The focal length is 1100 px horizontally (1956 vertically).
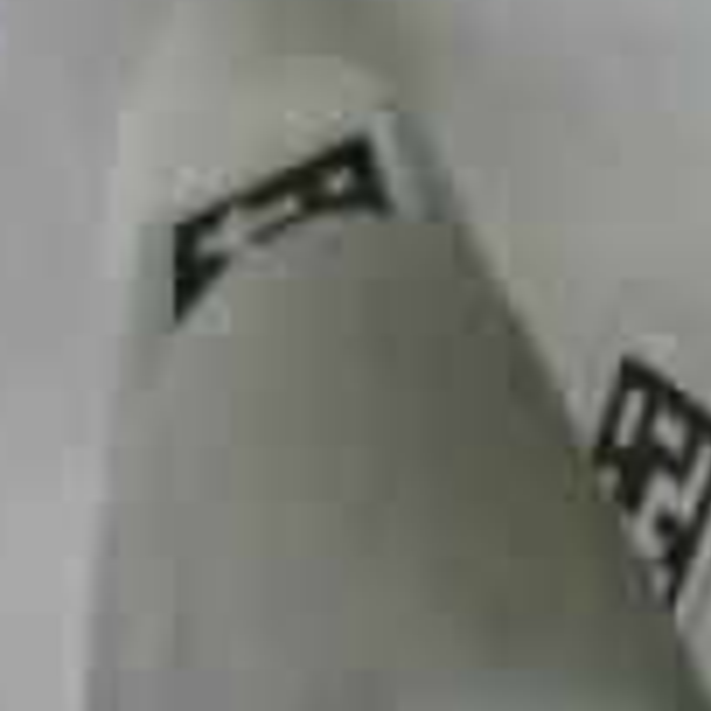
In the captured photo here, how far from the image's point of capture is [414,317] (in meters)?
0.076

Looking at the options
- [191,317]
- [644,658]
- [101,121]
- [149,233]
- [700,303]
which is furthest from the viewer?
[700,303]

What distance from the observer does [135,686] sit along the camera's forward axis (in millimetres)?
65

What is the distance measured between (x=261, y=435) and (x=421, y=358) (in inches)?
0.43

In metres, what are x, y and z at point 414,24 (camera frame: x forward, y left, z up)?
(0.143, -0.008, 0.024)

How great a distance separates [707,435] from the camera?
0.543 feet

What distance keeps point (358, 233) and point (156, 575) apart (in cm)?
2.4

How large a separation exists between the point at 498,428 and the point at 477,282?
1.8 cm

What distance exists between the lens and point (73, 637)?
152 millimetres

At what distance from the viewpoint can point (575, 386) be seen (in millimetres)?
160

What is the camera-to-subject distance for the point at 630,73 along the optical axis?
15.1 cm

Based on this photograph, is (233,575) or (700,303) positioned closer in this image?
(233,575)

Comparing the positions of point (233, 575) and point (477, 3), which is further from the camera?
point (477, 3)

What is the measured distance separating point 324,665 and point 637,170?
110 mm

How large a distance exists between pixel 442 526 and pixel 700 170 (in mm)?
107

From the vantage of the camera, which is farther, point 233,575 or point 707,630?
point 707,630

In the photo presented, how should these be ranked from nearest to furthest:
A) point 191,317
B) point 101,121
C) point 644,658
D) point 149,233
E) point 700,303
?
point 644,658 < point 191,317 < point 149,233 < point 101,121 < point 700,303

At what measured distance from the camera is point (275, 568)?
2.38 inches

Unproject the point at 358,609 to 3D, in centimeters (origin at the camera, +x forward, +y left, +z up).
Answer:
(5.6, 0.0, -0.7)

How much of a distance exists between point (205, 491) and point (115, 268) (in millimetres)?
71

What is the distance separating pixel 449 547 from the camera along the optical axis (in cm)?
5.8

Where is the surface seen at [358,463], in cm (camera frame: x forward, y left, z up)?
(6.4, 0.0, -0.4)

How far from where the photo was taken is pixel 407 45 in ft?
0.471
